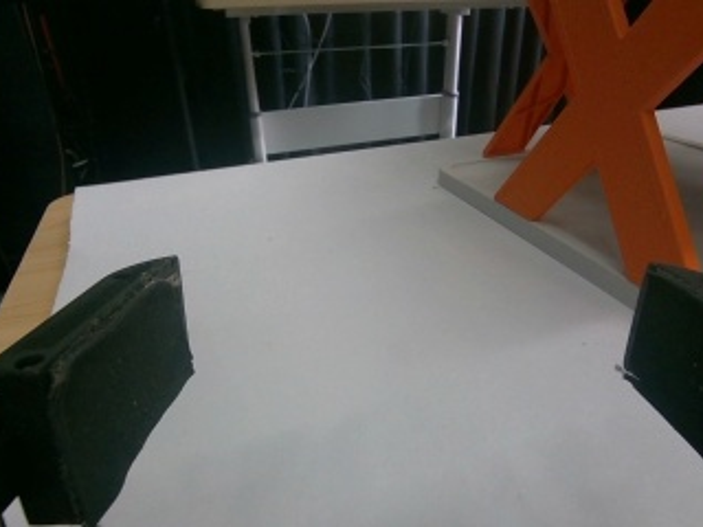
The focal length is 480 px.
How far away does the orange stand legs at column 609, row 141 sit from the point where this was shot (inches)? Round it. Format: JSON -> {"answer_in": 8}
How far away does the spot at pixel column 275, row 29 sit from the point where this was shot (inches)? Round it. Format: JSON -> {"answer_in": 86}
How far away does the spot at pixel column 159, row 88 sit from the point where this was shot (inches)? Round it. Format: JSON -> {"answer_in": 68}
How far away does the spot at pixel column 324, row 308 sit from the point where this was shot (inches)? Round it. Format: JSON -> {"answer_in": 9}
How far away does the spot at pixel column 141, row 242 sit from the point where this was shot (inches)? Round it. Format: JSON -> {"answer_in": 12}
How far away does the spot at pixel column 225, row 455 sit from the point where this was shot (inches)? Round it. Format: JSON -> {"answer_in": 6}
